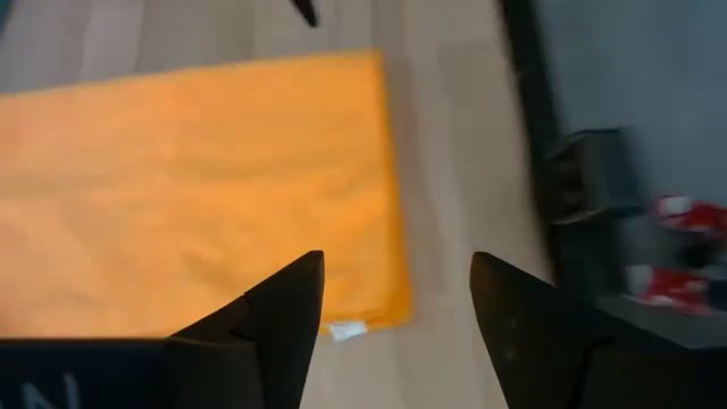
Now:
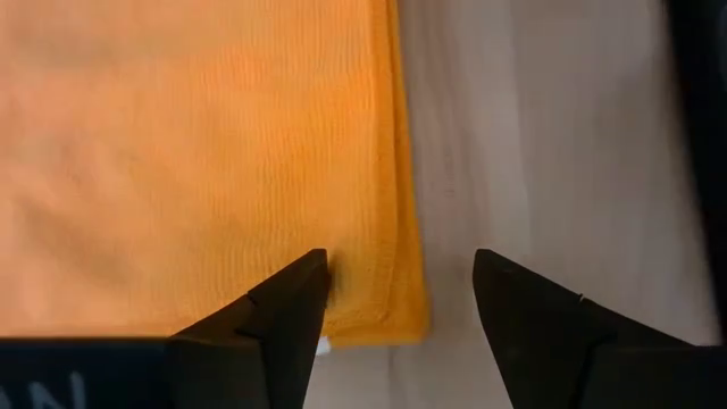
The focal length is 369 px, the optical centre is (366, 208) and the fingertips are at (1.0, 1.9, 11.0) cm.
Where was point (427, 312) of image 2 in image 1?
[413, 304]
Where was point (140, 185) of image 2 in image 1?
[258, 244]
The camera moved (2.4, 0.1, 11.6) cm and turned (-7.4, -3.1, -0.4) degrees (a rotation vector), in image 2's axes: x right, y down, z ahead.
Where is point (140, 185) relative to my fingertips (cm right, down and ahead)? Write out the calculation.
In image 1: (258, 244)
Lens distortion: small
Corrected for the turn = (258, 244) rotated by (7.4, 3.1, 0.4) degrees = (280, 195)
Shift in x = 280 - 140 = 140 px
Pixels from centre = 280 - 366 = -86 px
Depth = (focal length × move right - pixels from centre × move ahead) / shift = (369 × 2.4 - (-86) × 11.6) / 140 = (885.6 - (-997.6)) / 140 = 1883.2 / 140 = 13.5 cm
Right of the camera = (x - centre x) × depth / focal length = (140 - 366) × 13.5 / 369 = -8.3 cm
Down from the camera = (y - centre y) × depth / focal length = (185 - 208) × 13.5 / 369 = -0.8 cm
Offset = (right, down, depth) - fingertips = (-8.3, -0.8, 13.5) - (1.0, 1.9, 11.0) = (-9.3, -2.7, 2.5) cm
Between the fingers? no
